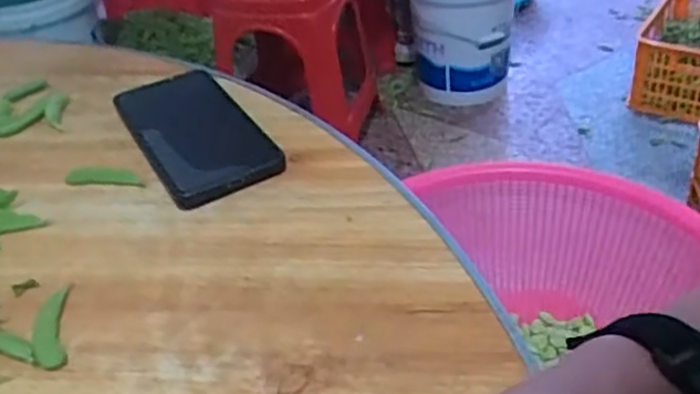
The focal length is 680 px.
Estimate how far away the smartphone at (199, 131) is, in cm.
49.4
